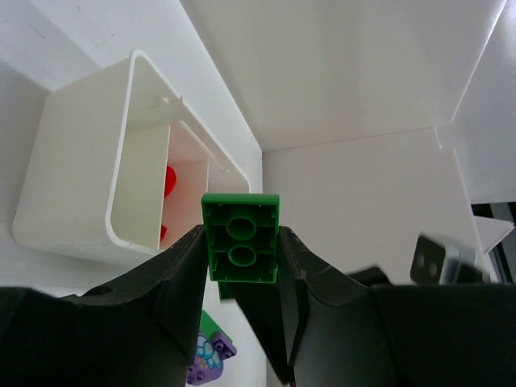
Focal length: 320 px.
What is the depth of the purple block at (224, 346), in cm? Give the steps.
Physical span ≈ 3.4 cm
Endpoints: (216, 334), (231, 356)
Span in pixels = √((231 - 216)² + (356 - 334)²) = 27 px
Distance = focal length × physical span / span in pixels = 320 × 3.4 / 27 = 40.3 cm
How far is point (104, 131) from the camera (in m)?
0.200
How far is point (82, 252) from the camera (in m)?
0.228
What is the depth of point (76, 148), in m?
0.206
